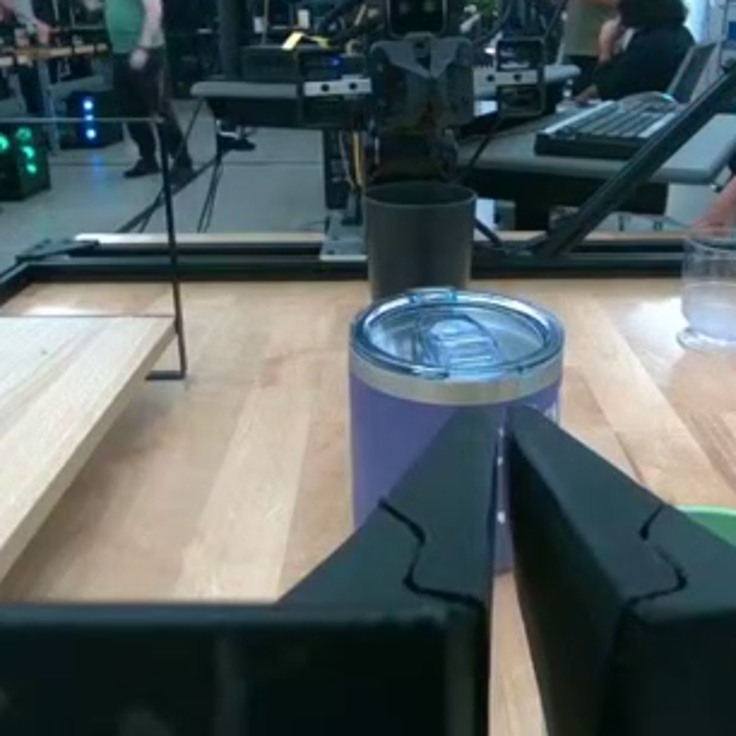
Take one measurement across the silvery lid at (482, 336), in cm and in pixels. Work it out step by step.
Real span ≈ 9.4 cm
Endpoints: (354, 329), (561, 341)
Span in the image = √((561 - 354)² + (341 - 329)²) = 207 px
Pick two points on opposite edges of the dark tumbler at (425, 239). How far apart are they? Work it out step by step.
Real span ≈ 6.9 cm
Endpoints: (366, 242), (471, 237)
Span in the image = √((471 - 366)² + (242 - 237)²) = 105 px
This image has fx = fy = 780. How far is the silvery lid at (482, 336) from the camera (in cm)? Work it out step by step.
Distance = focal length · real span / span in the image = 780 · 9.4 / 207 = 35.4 cm
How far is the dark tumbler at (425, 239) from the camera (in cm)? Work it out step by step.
Distance = focal length · real span / span in the image = 780 · 6.9 / 105 = 51.3 cm
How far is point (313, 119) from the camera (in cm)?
56.3
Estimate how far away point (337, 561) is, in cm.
6.5
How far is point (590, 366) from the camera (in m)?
0.572
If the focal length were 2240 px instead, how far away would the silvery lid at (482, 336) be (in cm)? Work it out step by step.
Distance = focal length · real span / span in the image = 2240 · 9.4 / 207 = 101.7 cm
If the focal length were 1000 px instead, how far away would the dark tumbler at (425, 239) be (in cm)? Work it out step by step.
Distance = focal length · real span / span in the image = 1000 · 6.9 / 105 = 65.7 cm
